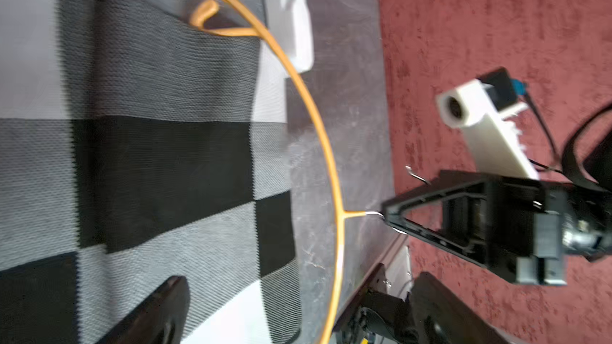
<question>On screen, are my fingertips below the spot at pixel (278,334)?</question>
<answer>no</answer>
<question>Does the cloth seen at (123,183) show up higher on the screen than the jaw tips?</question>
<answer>yes</answer>
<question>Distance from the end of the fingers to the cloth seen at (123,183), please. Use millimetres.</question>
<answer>~139 millimeters</answer>
